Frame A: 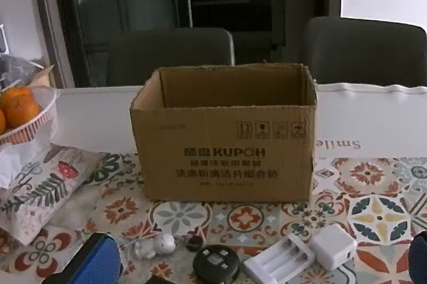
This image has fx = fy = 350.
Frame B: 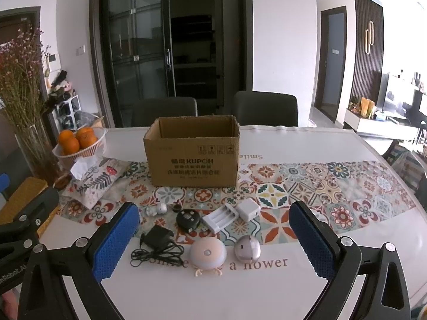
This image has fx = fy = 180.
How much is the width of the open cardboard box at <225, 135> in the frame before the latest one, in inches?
9.0 inches

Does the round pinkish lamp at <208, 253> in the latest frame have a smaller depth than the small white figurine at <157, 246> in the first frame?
yes

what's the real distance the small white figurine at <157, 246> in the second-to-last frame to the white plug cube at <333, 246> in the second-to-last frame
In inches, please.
8.2 inches

